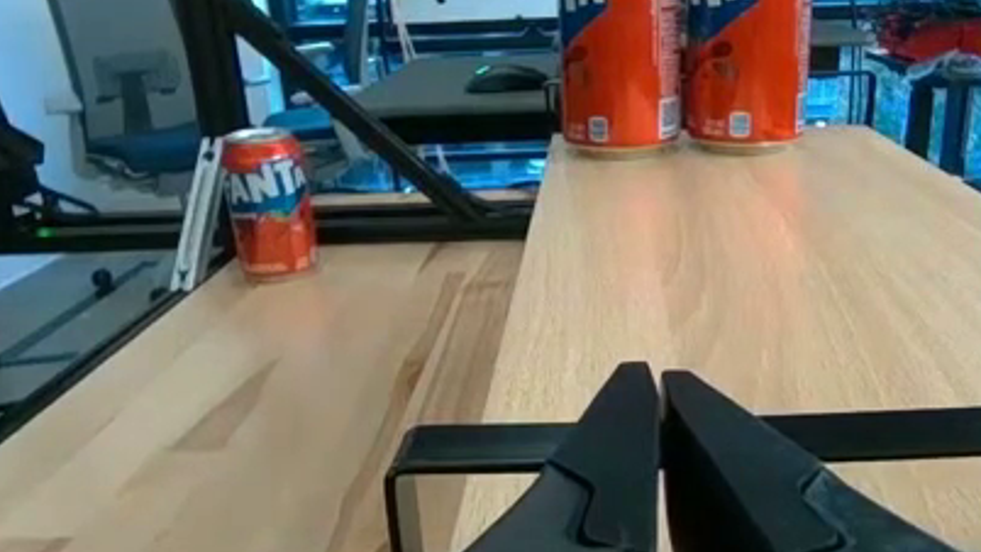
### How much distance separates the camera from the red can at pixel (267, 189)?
67.1 cm.

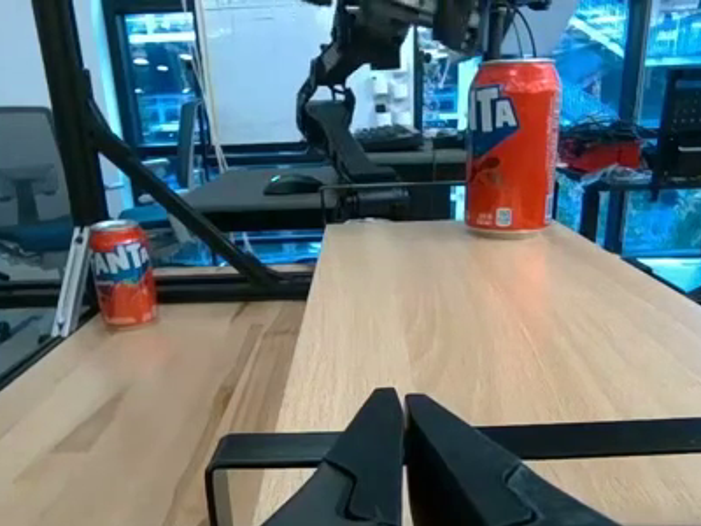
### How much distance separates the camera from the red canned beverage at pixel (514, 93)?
38.3 cm.

